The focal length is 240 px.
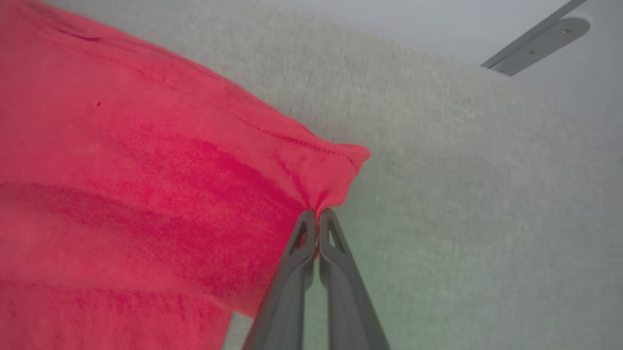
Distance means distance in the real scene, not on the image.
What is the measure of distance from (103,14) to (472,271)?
32.9 centimetres

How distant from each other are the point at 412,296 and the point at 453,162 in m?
0.097

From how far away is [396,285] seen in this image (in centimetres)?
15.5

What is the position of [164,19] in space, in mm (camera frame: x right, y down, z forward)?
(-108, -115, 171)

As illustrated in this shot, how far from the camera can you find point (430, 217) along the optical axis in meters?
0.166

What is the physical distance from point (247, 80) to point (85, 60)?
0.353 feet

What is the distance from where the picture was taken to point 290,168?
137 mm

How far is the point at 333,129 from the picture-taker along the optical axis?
165 millimetres

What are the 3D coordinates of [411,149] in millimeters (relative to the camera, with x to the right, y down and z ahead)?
(72, -17, 169)

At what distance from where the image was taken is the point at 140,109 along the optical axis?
0.486 feet

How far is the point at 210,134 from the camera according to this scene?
0.144 metres

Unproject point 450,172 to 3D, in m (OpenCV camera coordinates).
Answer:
(0.101, -0.001, 0.169)

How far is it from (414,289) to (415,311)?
1.4 centimetres

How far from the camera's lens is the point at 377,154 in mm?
167

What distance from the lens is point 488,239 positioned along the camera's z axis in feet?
0.545

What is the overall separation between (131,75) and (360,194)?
171mm

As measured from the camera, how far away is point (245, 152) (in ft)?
0.468

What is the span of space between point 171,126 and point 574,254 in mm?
297
